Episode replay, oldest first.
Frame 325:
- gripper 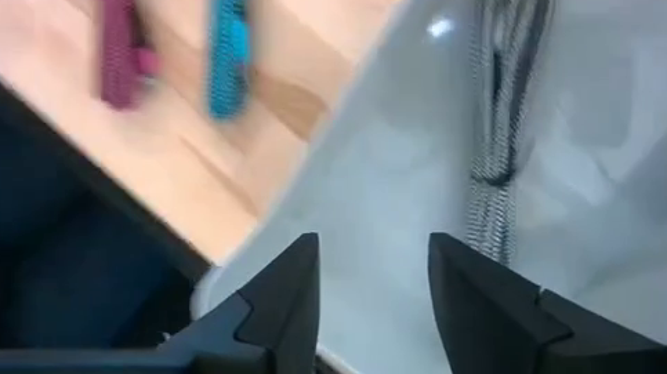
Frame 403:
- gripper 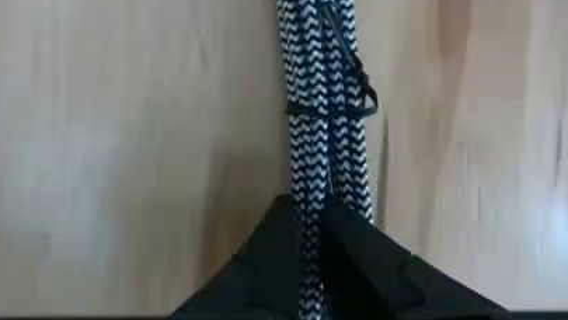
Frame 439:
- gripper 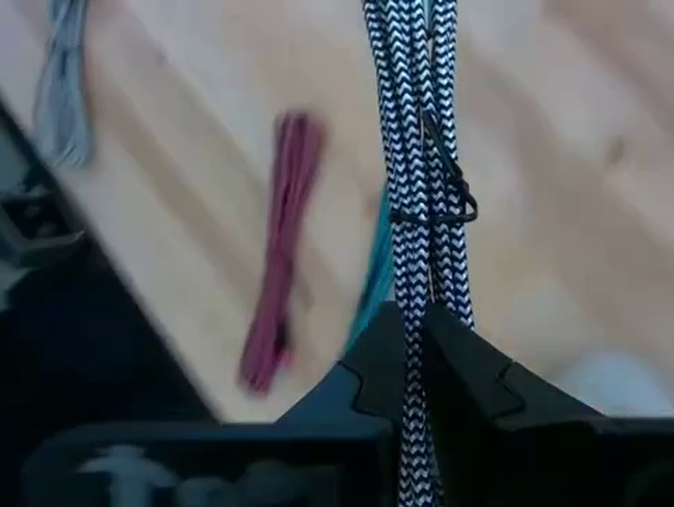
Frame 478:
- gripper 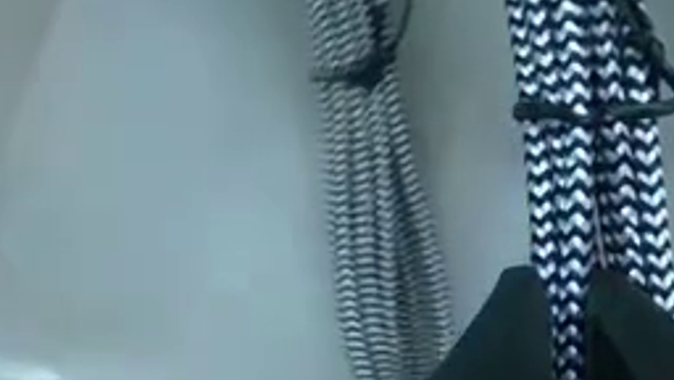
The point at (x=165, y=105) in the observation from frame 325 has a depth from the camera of 9.5 in.
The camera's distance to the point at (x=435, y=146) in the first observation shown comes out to 8.0 in.
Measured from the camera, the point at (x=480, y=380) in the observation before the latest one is 2.7 in away.
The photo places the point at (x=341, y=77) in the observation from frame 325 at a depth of 8.2 in.
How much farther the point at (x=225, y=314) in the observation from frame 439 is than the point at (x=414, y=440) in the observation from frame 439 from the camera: 8.4 in.
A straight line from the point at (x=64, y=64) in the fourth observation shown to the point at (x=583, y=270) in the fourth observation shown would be 5.4 in long.
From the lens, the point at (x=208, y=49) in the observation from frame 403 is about 4.3 in away.
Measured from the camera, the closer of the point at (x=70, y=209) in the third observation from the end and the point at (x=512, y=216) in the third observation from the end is the point at (x=70, y=209) in the third observation from the end.
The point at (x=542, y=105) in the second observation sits 5.3 in from the camera.
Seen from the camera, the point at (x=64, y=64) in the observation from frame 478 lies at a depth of 7.9 in.
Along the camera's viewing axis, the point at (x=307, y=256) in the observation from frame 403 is 4.1 in out.
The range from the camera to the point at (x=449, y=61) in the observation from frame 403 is 5.0 in.
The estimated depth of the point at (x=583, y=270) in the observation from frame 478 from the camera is 3.9 in.
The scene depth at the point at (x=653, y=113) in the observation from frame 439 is 7.1 in.
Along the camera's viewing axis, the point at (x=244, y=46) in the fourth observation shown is 7.5 in out.
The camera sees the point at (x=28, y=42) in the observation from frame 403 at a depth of 3.9 in.
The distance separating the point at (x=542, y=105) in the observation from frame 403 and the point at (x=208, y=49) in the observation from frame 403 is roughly 3.8 in.
